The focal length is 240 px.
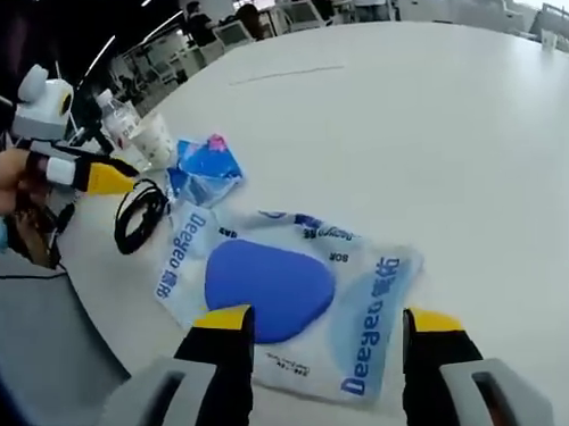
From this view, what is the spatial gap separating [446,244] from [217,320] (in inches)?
6.14

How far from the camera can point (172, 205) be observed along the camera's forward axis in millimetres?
288

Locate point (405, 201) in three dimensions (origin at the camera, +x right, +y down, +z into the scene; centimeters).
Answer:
(9.9, -0.9, 17.9)

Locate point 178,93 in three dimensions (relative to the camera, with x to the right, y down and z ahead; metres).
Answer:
(-0.415, -0.431, 0.753)

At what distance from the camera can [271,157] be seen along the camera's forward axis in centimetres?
27.8

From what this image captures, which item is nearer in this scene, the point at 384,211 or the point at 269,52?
the point at 384,211

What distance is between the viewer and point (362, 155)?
9.01 inches

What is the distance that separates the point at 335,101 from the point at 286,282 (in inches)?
10.56

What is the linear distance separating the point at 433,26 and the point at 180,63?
4.451m

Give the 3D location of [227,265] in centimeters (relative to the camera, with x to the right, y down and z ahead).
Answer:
(-4.8, 4.3, 19.1)

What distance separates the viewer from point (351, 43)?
0.509 meters

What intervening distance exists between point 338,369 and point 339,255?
7.9 cm

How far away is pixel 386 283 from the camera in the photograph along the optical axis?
13.0 centimetres

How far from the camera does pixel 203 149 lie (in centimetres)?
32.8

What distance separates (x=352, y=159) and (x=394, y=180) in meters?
0.051

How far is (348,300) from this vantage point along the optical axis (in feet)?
0.461

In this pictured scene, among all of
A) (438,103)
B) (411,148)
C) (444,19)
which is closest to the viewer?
(411,148)

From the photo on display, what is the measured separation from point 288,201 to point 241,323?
0.145 meters

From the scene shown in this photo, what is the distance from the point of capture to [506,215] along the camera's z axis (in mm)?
132

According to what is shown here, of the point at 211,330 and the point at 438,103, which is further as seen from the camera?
the point at 438,103

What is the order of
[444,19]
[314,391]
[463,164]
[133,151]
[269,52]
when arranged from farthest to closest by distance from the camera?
[444,19] → [269,52] → [133,151] → [463,164] → [314,391]

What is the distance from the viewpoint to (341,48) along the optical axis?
49.5 centimetres

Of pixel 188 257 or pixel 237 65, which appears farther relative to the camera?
pixel 237 65
